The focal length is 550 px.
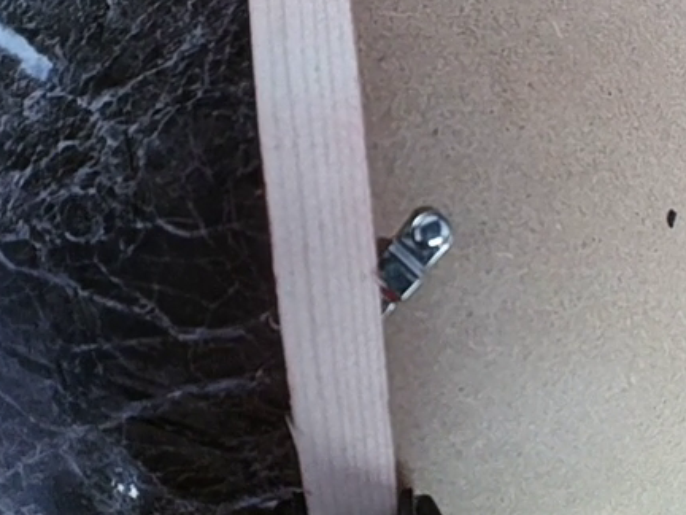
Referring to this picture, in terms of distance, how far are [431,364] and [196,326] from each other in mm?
44

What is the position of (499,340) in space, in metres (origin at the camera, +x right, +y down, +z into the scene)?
(0.030, 0.016, 0.101)

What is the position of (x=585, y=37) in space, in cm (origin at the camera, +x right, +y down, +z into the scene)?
(4.9, -4.3, 9.5)

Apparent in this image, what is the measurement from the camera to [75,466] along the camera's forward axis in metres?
0.097

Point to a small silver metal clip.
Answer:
(413,247)

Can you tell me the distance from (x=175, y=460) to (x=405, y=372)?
4.9 cm

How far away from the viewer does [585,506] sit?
0.112 metres

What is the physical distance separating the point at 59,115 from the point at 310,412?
0.069 m

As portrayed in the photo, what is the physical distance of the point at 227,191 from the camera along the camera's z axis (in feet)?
0.316

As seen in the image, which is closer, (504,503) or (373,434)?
(373,434)

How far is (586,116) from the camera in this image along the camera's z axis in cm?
9.8

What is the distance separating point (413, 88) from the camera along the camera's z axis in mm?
92

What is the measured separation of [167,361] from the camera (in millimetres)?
98

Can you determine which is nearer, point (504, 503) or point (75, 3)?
point (75, 3)

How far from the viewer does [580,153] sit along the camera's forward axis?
0.098m

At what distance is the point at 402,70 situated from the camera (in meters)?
0.091

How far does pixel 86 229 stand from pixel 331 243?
47 millimetres
